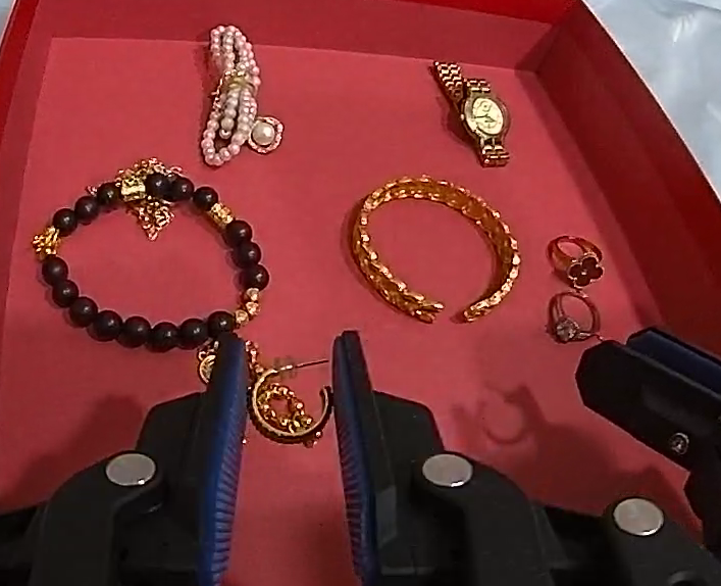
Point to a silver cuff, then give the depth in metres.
Not visible
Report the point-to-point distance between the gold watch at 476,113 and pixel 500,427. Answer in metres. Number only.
0.128
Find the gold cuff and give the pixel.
389,279
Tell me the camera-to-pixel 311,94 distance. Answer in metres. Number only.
0.241
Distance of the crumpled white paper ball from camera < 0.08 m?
Crumpled white paper ball not visible
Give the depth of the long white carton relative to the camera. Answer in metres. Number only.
No long white carton in this image
